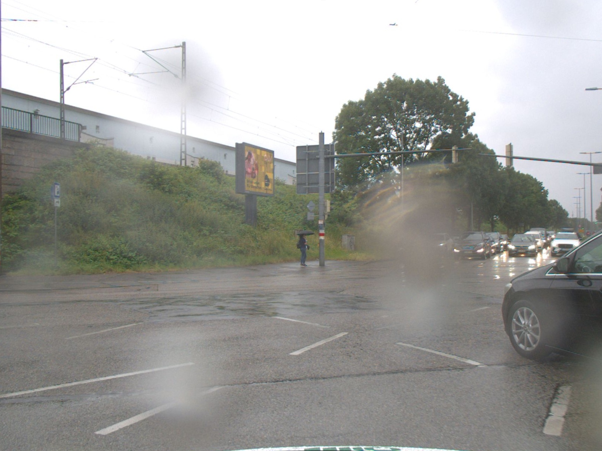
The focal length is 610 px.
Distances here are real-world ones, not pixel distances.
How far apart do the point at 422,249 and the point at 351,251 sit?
7.85m

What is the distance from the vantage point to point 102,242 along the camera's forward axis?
26.9 meters

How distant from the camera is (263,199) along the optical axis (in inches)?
1754

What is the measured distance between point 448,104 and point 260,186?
17123mm

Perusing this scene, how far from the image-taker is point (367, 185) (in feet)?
170

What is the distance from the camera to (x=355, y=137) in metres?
48.8

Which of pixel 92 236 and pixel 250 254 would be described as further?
pixel 250 254

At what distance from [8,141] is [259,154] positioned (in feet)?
44.6

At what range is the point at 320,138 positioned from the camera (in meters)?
30.5

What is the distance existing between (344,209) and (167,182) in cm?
2325

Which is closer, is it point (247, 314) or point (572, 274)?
point (572, 274)

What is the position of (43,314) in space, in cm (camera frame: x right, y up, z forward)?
(-487, -160, 1168)

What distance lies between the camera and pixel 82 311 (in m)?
11.9

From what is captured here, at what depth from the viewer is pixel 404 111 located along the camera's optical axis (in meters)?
45.8

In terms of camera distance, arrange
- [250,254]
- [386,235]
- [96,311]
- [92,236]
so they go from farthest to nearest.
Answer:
[386,235] > [250,254] > [92,236] > [96,311]

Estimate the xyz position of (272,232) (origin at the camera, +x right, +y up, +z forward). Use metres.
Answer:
(-1.54, -0.36, 33.31)

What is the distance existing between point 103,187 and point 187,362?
2435 cm

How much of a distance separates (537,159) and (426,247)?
26.2ft

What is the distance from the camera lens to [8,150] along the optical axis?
1163 inches

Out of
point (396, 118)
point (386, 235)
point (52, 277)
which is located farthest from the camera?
point (386, 235)

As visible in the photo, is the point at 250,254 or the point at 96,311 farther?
the point at 250,254

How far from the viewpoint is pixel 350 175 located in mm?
46601

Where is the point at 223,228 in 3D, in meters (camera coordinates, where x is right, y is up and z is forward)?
(-4.14, -0.14, 32.63)
